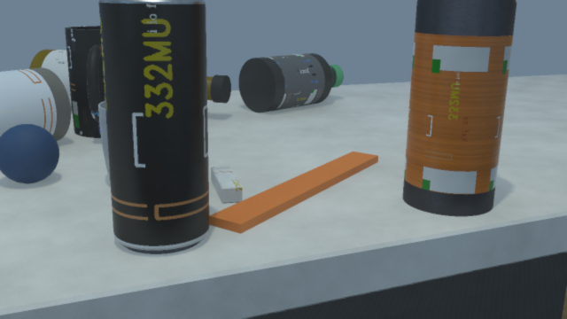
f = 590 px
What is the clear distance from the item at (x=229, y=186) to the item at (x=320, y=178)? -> 0.008 metres
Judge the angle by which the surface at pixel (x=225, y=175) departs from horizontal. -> 0°
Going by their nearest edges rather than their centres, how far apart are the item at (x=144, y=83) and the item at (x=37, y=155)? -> 0.104 metres
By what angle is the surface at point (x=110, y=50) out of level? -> 90°
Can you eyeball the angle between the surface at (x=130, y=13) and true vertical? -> 0°
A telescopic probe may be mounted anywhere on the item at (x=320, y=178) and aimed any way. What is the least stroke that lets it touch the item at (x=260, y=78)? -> 0.190 metres
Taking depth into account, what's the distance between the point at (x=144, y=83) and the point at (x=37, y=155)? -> 0.163 metres
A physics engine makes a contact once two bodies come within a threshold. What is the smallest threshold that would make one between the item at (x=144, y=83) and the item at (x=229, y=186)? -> 0.038 metres
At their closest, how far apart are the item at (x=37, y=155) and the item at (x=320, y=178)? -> 0.139 metres
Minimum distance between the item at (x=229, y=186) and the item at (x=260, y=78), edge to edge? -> 0.249 metres
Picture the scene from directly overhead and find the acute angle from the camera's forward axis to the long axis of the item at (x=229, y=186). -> 15°
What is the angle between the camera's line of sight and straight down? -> 75°
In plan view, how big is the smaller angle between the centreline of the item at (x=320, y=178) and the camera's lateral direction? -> 57°
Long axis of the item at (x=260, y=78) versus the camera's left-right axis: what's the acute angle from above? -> 45°
